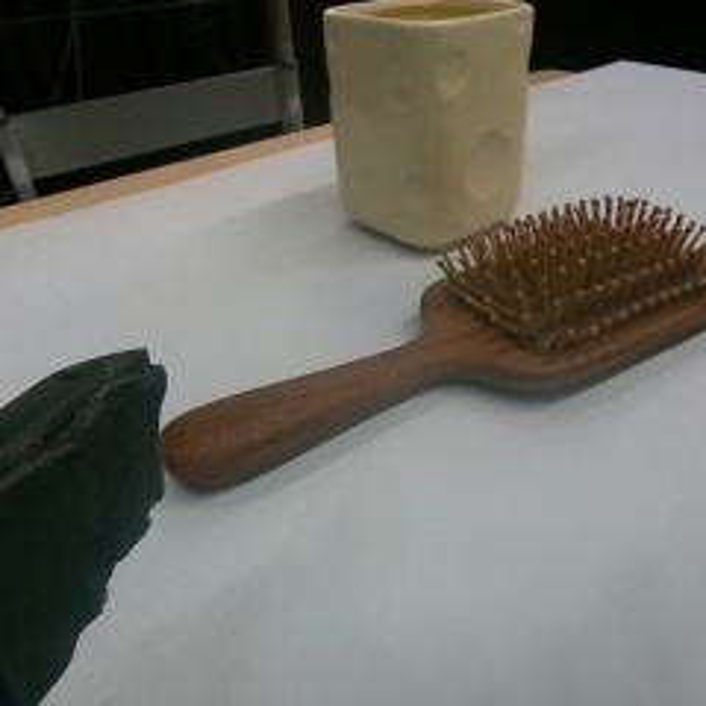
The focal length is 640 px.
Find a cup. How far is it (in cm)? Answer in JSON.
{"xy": [428, 57], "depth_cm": 27.6}
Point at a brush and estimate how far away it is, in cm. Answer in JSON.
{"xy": [586, 283], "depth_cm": 25.1}
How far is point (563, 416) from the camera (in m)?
0.231
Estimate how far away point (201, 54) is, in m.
1.833
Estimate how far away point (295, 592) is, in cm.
17.4
